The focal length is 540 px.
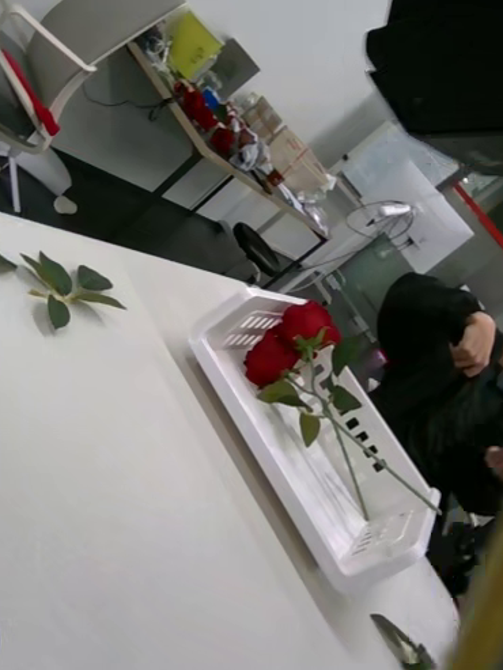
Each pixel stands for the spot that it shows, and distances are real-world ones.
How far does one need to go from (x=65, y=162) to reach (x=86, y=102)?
0.328m

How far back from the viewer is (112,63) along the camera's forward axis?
90.74 inches

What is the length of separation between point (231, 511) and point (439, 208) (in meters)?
3.345

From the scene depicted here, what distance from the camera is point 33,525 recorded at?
14.27 inches

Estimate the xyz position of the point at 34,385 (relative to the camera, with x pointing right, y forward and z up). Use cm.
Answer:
(-18.3, 44.4, -4.2)

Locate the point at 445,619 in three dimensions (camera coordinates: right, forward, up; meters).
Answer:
(0.309, 0.874, -0.455)

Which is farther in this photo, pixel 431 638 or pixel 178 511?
pixel 431 638

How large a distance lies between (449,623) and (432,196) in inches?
122.95

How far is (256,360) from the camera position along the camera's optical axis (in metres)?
0.775

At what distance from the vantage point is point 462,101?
0.085 metres

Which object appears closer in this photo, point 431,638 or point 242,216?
point 431,638

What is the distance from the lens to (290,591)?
56.6cm

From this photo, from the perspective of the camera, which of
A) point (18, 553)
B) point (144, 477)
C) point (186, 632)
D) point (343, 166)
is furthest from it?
point (343, 166)

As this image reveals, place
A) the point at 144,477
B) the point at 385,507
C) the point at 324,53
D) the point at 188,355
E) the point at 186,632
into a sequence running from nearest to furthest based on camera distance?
the point at 186,632 → the point at 144,477 → the point at 188,355 → the point at 385,507 → the point at 324,53

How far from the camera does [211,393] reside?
27.24 inches

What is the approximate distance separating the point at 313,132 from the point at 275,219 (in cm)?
75.3

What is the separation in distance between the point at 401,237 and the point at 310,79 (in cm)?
119.8

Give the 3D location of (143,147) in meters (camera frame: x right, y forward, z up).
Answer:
(-0.595, 2.875, 1.035)

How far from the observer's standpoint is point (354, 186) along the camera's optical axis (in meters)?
4.014

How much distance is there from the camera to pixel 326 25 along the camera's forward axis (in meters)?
2.806

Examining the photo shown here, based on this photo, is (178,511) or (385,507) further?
(385,507)

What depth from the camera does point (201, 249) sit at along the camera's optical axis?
349.2cm

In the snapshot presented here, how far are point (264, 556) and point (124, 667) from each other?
9.16 inches
